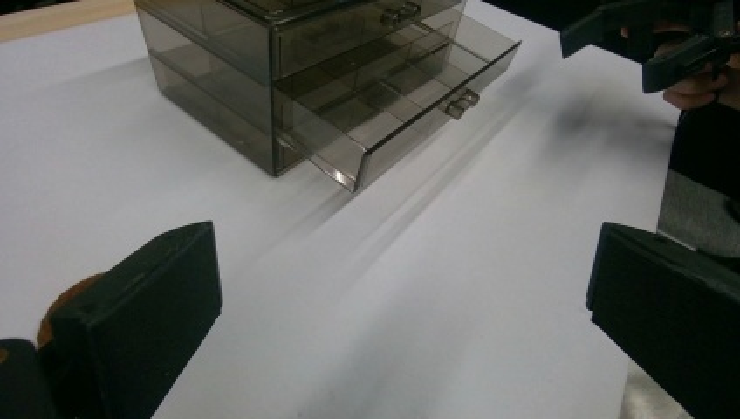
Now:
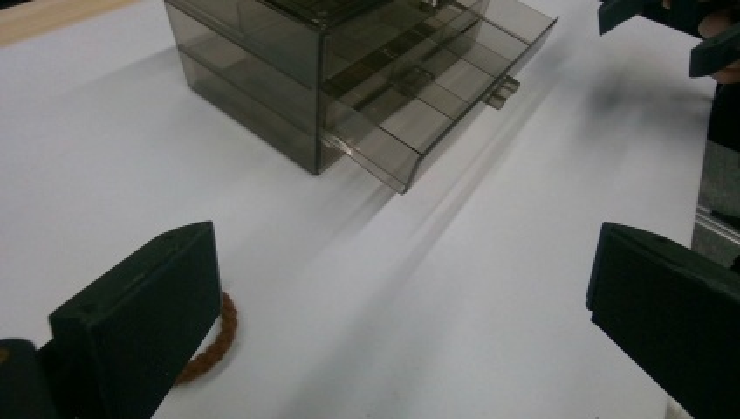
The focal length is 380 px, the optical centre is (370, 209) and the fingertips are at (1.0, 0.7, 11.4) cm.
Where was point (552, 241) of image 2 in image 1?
[510, 250]
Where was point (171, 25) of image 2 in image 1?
[142, 29]
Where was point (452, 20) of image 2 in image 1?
[418, 39]
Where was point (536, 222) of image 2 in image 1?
[495, 231]
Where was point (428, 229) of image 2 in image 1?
[383, 233]
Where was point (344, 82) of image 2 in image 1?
[302, 85]
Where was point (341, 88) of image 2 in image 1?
[298, 89]
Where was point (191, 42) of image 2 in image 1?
[163, 49]
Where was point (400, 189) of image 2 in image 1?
[351, 188]
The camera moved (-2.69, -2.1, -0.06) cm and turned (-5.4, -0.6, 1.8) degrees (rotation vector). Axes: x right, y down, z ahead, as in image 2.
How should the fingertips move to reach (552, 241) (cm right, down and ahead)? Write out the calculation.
Same point in image 1: (510, 250)
Lens distortion: small
Corrected for the turn = (510, 250) rotated by (5.4, 0.6, -1.8) degrees = (514, 210)
Disparity in x = 514 − 552 = -38 px
Pixels from centre = 514 − 370 = 144 px
Depth = (focal length × move right − pixels from centre × move ahead) ÷ disparity = (380 × (-2.69) − 144 × (-0.06)) ÷ (-38) = (-1022.2 − (-8.64)) ÷ (-38) = -1013.56 ÷ (-38) = 26.7 cm
Right of the camera = (x − centre x) × depth ÷ focal length = (552 − 370) × 26.7 ÷ 380 = 12.8 cm
Down from the camera = (y − centre y) × depth ÷ focal length = (241 − 209) × 26.7 ÷ 380 = 2.2 cm
Offset = (right, down, depth) − fingertips = (12.8, 2.2, 26.7) − (1.0, 0.7, 11.4) = (11.8, 1.5, 15.3) cm
Between the fingers? no
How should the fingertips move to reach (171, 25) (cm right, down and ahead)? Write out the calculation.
Same point in image 1: (142, 29)
Lens distortion: small
Corrected for the turn = (142, 29) rotated by (5.4, 0.6, -1.8) degrees = (130, -8)
Disparity in x = 130 − 171 = -41 px
Pixels from centre = 130 − 370 = -240 px
Depth = (focal length × move right − pixels from centre × move ahead) ÷ disparity = (380 × (-2.69) − (-240) × (-0.06)) ÷ (-41) = (-1022.2 − 14.4) ÷ (-41) = -1036.6 ÷ (-41) = 25.3 cm
Right of the camera ≈ -13.4 cm
Down from the camera ≈ -12.4 cm
Offset = (right, down, depth) − fingertips = (-13.4, -12.4, 25.3) − (1.0, 0.7, 11.4) = (-14.4, -13.1, 13.9) cm
Between the fingers? no
